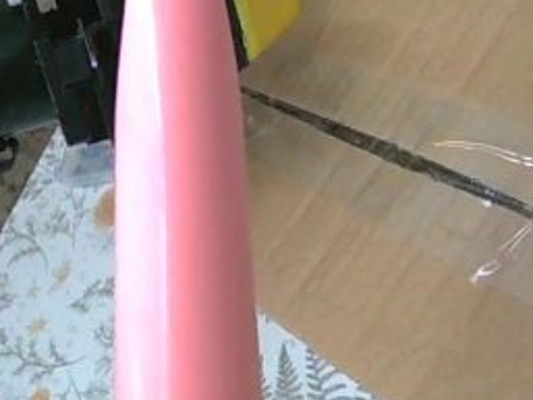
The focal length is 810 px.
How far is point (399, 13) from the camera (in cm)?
30.4
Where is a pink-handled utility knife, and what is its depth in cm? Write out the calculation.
Location: (177, 278)
Edge pixels: (115, 316), (256, 311)
Apparent size = sqrt((256 - 115)^2 + (316 - 311)^2) = 141 px
Actual size: about 1.1 cm
Distance = focal length * actual size / apparent size = 810 * 1.1 / 141 = 6.3 cm
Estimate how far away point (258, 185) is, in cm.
31.4
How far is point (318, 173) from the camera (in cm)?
29.5
